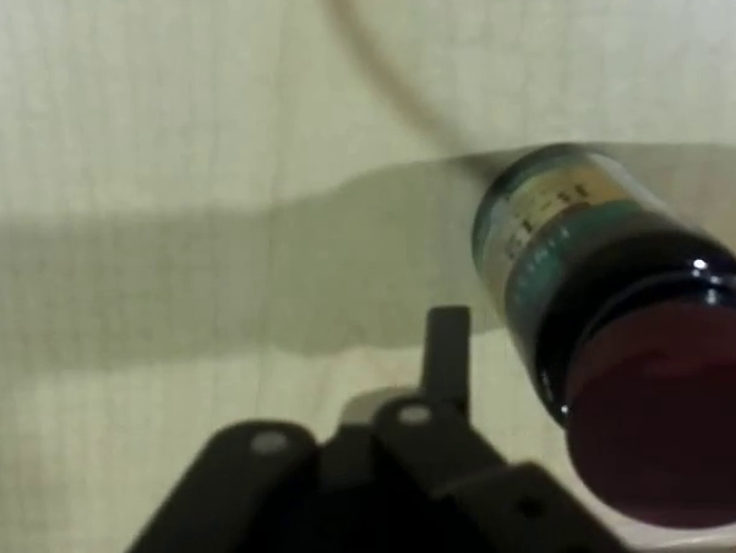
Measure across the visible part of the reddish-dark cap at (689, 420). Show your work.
Physical span ~ 4.0 cm
Endpoints: (683, 303), (696, 528)
Span in the image = sqrt((696 - 683)**2 + (528 - 303)**2) = 225 px
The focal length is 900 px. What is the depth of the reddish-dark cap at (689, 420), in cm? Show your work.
Depth = focal length * physical span / span in the image = 900 * 4.0 / 225 = 16.0 cm
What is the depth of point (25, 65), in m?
0.193
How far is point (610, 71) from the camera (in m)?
0.219
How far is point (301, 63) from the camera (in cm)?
20.4
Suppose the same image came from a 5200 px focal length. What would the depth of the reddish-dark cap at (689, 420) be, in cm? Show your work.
Depth = focal length * physical span / span in the image = 5200 * 4.0 / 225 = 92.4 cm
